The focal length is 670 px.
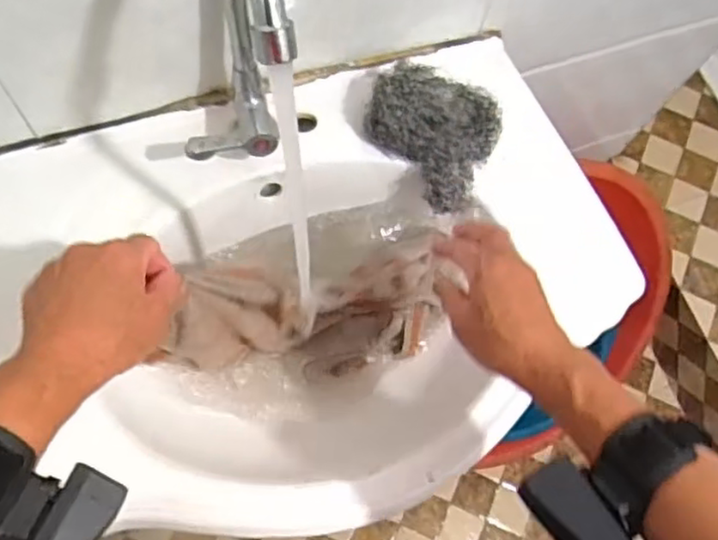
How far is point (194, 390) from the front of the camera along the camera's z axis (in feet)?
2.057

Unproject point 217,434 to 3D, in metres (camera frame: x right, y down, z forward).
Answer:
(-0.124, 0.145, 0.587)

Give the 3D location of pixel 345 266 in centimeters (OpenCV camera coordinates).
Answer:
(-1.4, -0.4, 68.8)

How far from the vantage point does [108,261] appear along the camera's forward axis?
39.3cm

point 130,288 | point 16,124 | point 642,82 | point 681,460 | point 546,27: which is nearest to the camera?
point 681,460

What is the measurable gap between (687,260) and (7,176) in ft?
3.629

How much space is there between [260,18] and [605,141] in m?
1.060

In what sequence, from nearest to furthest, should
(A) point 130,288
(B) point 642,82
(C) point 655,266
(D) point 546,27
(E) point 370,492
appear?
(A) point 130,288 < (E) point 370,492 < (C) point 655,266 < (B) point 642,82 < (D) point 546,27

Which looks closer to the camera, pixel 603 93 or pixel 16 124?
pixel 16 124

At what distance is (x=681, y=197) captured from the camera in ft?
4.169

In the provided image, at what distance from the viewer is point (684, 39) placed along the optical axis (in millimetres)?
1144

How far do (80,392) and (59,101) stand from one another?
1.094 feet

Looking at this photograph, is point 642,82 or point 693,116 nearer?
point 642,82

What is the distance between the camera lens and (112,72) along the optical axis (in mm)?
566

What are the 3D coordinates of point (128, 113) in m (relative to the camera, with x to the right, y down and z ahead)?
(-0.216, -0.147, 0.623)

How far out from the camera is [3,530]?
303 mm

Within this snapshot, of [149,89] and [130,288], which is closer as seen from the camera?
[130,288]

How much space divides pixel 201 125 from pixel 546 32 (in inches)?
50.27

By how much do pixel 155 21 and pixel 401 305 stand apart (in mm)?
334

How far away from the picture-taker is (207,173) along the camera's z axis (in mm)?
605

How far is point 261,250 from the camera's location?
70.9cm

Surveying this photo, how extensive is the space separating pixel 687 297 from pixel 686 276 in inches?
2.22

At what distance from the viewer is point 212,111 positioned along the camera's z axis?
64.7 cm
